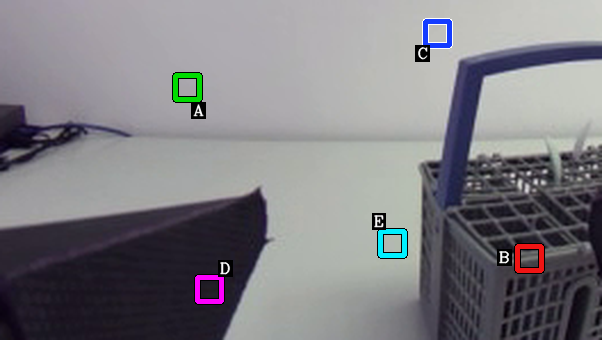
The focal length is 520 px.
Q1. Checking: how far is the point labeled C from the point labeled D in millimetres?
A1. 726

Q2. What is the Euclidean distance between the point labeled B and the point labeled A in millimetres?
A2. 661

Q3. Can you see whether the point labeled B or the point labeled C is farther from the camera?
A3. point labeled C

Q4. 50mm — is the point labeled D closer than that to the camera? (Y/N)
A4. N

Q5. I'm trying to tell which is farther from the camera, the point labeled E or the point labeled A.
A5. point labeled A

